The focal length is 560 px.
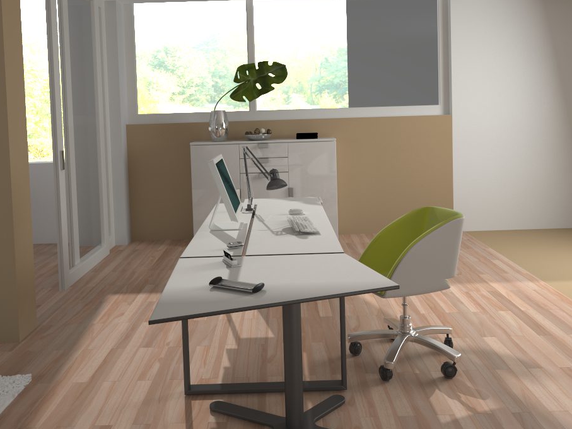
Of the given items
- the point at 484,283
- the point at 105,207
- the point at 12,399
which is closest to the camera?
the point at 12,399

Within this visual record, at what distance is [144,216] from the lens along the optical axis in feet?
20.5

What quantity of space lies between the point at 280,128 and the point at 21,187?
10.2 feet

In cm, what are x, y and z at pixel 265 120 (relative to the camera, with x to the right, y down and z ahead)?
(-23, -103, 606)

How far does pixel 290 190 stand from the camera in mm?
5806

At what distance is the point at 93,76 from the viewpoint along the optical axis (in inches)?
206

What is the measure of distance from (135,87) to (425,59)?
327 centimetres

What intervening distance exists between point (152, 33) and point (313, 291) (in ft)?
15.5

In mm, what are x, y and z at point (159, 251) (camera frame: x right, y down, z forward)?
(-1294, 371, 5779)

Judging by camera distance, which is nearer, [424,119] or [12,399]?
[12,399]

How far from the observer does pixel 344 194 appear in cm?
623

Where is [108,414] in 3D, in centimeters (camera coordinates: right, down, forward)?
(-83, 92, 273)

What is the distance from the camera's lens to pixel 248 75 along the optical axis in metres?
5.82

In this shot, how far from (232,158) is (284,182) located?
2295 mm

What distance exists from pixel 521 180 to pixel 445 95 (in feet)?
4.16

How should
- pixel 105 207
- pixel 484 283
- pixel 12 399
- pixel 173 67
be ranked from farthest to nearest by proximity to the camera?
pixel 173 67
pixel 105 207
pixel 484 283
pixel 12 399

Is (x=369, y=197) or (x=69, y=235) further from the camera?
(x=369, y=197)

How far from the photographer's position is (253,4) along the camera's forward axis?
5.92 meters

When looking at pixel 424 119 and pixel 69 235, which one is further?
pixel 424 119

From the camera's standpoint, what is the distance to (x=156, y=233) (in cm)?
628

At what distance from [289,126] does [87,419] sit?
3.99 meters

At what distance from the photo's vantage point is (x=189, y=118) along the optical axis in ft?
20.1

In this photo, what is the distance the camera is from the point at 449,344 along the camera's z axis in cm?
326
